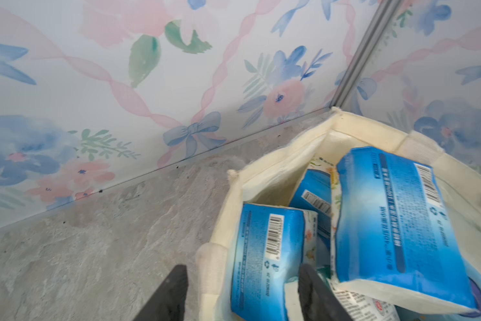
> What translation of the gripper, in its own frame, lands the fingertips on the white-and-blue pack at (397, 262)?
You'd move 124 mm right, 67 mm down and 55 mm forward.
